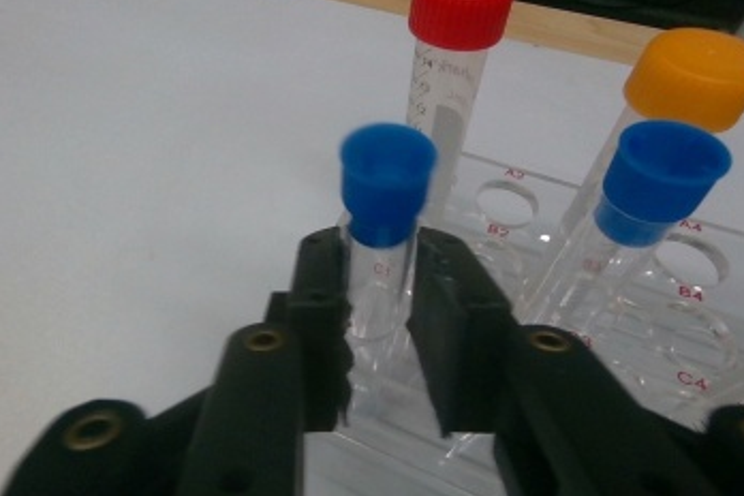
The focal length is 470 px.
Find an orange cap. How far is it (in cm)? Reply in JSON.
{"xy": [700, 73], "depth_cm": 8.4}
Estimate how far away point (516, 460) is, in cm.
6.7
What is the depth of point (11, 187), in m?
0.234
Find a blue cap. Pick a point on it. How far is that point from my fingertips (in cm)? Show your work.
Where the fingertips would meet: pixel (369, 278), depth ~ 11.2 cm
Blue cap: pixel (388, 155), depth ~ 7.0 cm
Forward = object depth - fingertip depth = 7.0 - 11.2 = -4.2 cm
Right of the fingertips ~ -0.1 cm
Down from the fingertips ~ -2.2 cm
Distance = sqrt(forward**2 + right**2 + down**2) = sqrt((-4.2)**2 + (-0.1)**2 + (-2.2)**2) = 4.7 cm
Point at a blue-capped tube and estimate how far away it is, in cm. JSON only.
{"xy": [672, 159], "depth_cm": 7.7}
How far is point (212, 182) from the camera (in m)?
0.235
